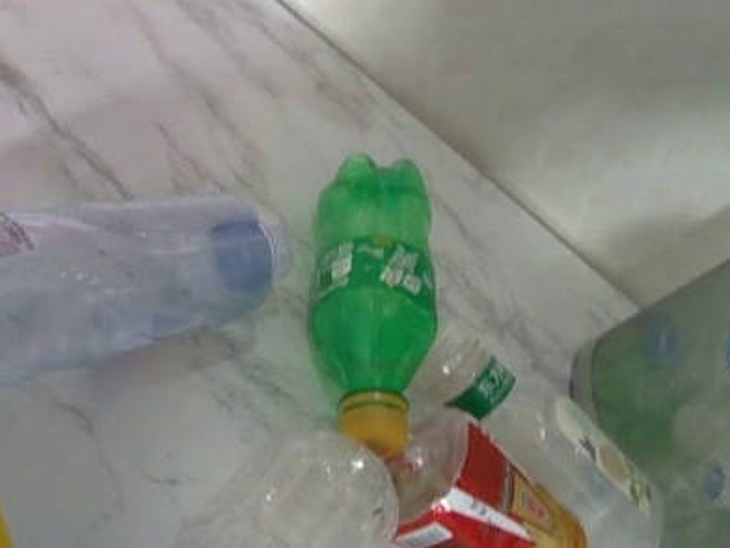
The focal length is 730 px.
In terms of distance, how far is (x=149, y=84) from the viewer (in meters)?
0.374

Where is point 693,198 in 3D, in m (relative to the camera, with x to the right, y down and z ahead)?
(0.286, -0.065, 0.635)

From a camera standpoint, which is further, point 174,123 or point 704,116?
point 704,116

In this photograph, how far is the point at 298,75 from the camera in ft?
1.570

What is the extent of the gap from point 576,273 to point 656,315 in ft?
0.422

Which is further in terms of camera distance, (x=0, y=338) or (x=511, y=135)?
(x=511, y=135)

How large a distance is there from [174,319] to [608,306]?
19.29 inches

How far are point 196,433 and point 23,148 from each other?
13.6 cm

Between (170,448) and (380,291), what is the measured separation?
0.379 feet

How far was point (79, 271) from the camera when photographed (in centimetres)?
23.1

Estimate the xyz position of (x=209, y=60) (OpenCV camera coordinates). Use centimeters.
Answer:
(-8.8, -12.1, 41.9)

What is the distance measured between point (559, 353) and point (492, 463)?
0.248 metres

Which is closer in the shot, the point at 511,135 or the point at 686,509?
the point at 686,509

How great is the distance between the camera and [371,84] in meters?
0.546

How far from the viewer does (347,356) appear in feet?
1.089

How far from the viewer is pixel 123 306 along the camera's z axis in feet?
0.817

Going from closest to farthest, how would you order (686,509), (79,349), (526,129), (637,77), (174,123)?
(79,349) < (174,123) < (686,509) < (637,77) < (526,129)

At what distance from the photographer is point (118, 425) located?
267 millimetres

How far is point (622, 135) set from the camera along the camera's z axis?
0.588 metres

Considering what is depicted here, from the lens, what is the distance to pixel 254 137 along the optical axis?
1.360ft

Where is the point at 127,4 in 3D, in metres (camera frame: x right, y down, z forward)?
(-0.126, -0.142, 0.392)

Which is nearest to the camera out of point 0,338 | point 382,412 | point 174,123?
point 0,338

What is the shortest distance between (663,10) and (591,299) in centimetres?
24.6
